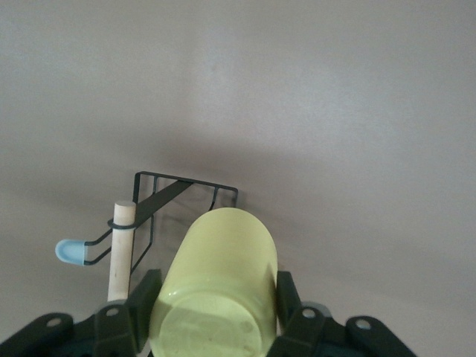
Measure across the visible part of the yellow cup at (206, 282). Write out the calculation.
Physical size: about 5.4 cm
Endpoints: (163, 282), (276, 282)
Apparent size = 276 - 163 = 113 px
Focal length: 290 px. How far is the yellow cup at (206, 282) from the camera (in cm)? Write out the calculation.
Depth = focal length * physical size / apparent size = 290 * 5.4 / 113 = 13.9 cm
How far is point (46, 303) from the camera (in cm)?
41.8
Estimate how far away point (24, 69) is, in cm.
36.4
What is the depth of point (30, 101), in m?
0.370
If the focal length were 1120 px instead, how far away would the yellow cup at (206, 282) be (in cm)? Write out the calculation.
Depth = focal length * physical size / apparent size = 1120 * 5.4 / 113 = 53.5 cm
